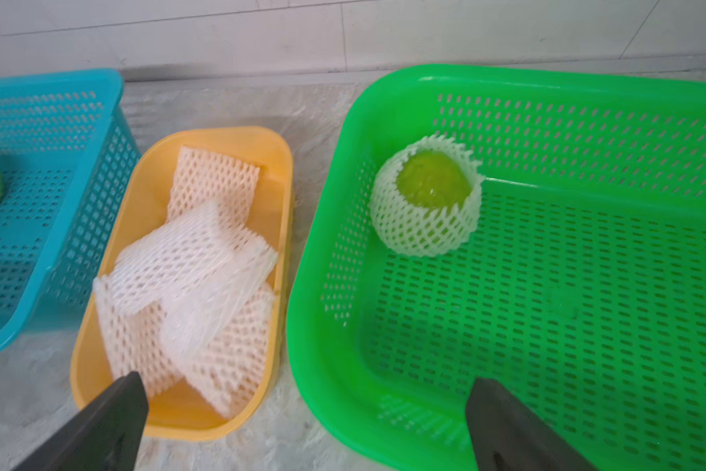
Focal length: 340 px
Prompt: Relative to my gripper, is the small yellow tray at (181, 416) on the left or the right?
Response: left

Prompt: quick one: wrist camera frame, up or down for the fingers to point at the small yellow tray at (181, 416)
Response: down

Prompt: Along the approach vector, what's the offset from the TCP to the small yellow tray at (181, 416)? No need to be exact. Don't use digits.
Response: eleven centimetres

